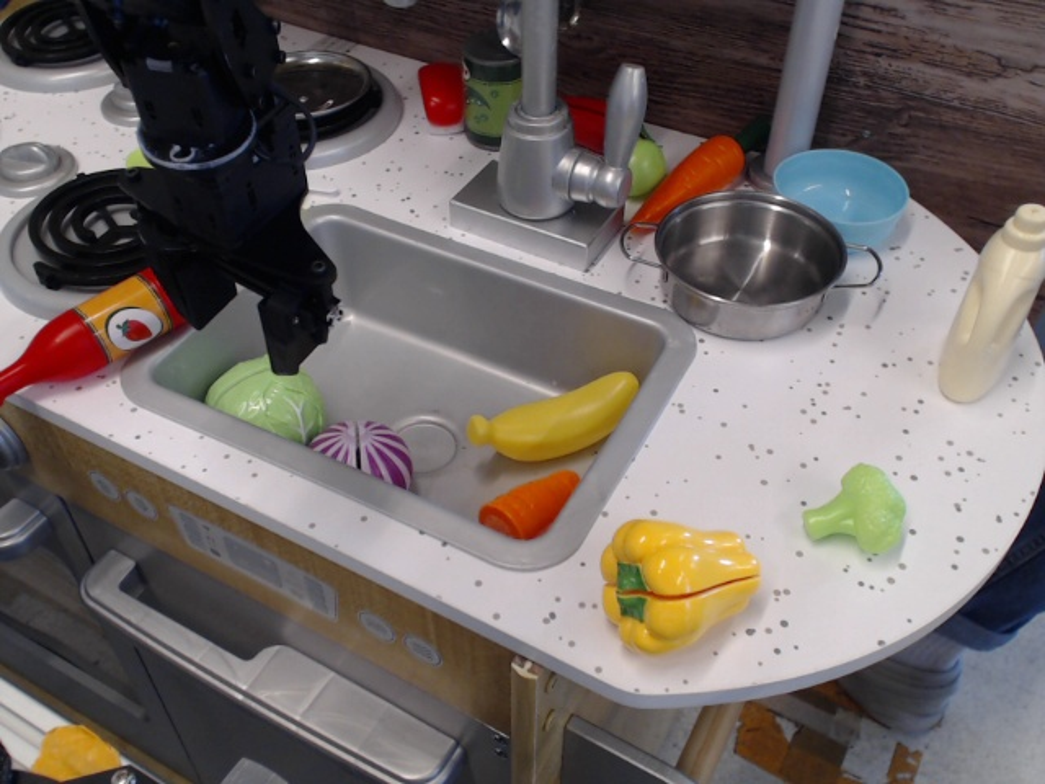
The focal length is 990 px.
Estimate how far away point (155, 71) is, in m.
0.310
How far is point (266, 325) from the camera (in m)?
0.387
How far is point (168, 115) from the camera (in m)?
0.324
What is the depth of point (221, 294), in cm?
43.8
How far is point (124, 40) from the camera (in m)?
0.321
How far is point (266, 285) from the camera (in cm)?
38.4
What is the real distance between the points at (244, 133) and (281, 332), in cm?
7.9
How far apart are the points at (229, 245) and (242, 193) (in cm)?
2.1
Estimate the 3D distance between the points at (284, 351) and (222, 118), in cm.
10.1
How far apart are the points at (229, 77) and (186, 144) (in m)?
0.033
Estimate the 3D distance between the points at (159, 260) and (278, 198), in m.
0.060
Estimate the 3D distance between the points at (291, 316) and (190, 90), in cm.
9.3
